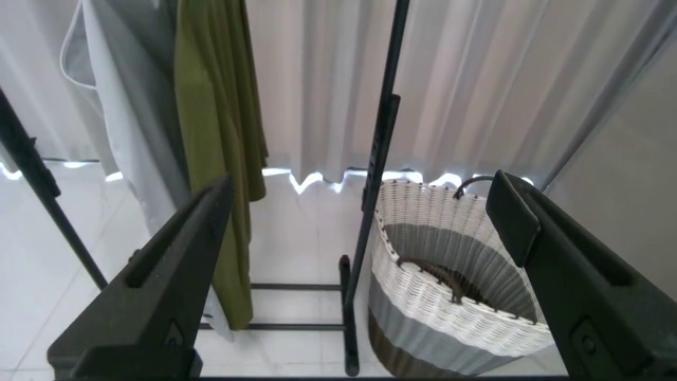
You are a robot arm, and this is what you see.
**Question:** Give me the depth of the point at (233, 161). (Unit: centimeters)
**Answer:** Around 52.3 centimetres.

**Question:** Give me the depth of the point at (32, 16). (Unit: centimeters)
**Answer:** Around 106.6 centimetres.

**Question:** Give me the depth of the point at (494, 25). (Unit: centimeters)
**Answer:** Around 118.7 centimetres.

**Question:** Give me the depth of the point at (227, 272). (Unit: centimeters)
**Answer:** Around 62.7 centimetres.

